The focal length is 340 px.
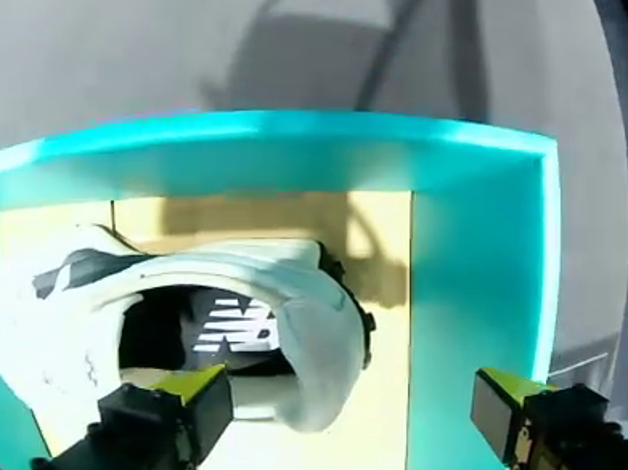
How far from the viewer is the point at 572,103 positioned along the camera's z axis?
243 mm

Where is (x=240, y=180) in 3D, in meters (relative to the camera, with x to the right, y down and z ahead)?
(-0.037, -0.027, 0.165)

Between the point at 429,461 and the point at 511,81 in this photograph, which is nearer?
the point at 429,461

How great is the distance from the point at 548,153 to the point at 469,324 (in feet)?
0.300

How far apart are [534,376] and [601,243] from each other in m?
0.261

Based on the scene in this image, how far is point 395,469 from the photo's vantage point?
236 millimetres

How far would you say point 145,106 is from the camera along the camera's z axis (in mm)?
217

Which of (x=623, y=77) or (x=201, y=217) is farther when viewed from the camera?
(x=623, y=77)

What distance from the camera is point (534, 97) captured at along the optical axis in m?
0.239

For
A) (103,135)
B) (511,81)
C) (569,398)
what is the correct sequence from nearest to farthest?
(569,398) < (103,135) < (511,81)

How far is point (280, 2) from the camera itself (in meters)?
0.220

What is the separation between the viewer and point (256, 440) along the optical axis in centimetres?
22.7

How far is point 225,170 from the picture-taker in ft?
0.448

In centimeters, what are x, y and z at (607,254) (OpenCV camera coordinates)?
(29.9, 1.6, 25.3)

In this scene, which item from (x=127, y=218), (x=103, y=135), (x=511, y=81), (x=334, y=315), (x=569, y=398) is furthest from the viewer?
(x=511, y=81)

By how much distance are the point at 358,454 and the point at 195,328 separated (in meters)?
0.171

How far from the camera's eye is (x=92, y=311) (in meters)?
0.110

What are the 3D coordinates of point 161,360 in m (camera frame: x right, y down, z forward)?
(-0.089, 0.069, 0.171)

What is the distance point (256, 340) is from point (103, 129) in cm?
13.1

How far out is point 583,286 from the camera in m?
0.251

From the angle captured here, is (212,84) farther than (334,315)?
Yes

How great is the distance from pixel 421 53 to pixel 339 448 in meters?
0.319

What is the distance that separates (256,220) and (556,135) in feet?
0.881
